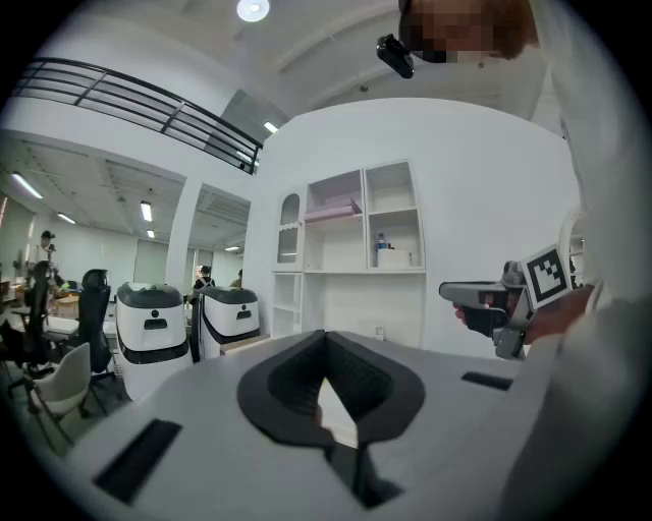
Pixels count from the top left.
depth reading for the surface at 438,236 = 81 cm
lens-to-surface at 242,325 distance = 130 cm
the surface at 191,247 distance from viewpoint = 450 cm
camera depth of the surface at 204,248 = 477 cm
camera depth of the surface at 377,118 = 117 cm
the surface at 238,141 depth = 217 cm
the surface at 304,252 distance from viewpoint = 100 cm
